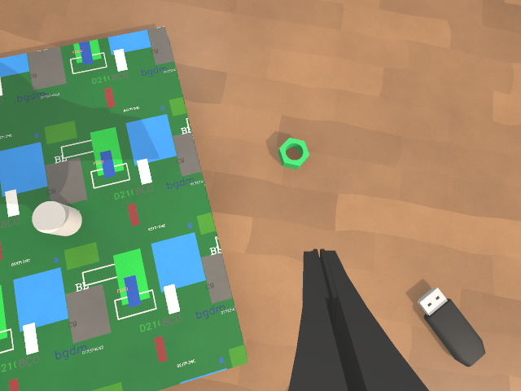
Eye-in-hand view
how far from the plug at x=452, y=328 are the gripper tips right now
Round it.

0.13 metres

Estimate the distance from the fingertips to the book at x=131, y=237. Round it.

0.12 metres

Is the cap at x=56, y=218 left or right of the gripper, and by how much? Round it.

Left: 0.12 metres

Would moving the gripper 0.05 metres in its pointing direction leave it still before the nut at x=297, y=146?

Yes

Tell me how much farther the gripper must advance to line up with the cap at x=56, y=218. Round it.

0.06 metres

